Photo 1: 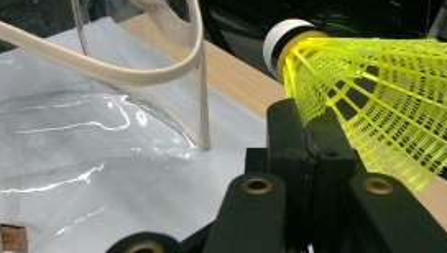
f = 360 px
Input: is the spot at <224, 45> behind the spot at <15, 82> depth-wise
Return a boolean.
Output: True
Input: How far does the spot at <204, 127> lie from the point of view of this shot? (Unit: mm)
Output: About 392 mm from the camera.
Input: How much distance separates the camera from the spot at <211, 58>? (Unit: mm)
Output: 576 mm.
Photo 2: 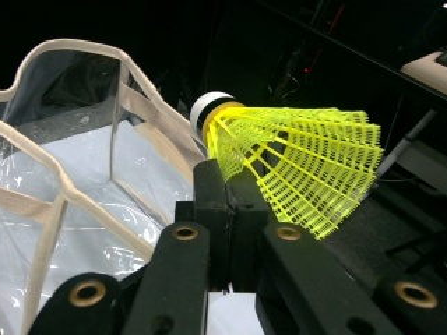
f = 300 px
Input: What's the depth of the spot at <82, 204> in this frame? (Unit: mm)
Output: Roughly 180 mm from the viewpoint.
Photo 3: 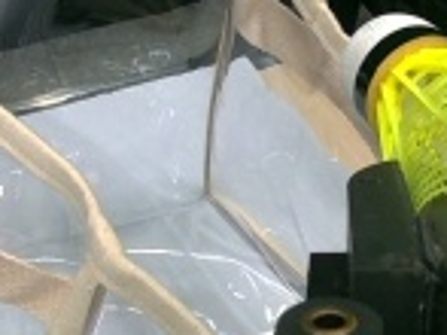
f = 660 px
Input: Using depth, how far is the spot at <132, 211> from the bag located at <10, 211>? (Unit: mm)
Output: They're about 71 mm apart.
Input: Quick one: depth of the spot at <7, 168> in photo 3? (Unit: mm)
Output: Close to 451 mm.
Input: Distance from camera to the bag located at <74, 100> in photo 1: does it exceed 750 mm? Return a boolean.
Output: False
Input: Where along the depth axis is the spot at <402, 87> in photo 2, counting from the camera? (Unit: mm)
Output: Depth: 877 mm.
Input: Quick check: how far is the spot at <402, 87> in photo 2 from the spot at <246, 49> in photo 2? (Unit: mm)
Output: 854 mm
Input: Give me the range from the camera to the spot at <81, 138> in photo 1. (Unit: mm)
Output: 427 mm, roughly.
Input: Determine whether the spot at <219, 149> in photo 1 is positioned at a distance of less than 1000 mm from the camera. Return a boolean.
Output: True
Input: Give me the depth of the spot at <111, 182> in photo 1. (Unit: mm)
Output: That's 389 mm.
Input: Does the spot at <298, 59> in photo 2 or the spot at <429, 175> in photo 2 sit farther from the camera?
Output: The spot at <298, 59> in photo 2 is further away.
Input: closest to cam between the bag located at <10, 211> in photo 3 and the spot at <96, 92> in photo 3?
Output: The bag located at <10, 211> in photo 3 sits closer.
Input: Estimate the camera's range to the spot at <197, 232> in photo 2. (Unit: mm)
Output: About 72 mm.
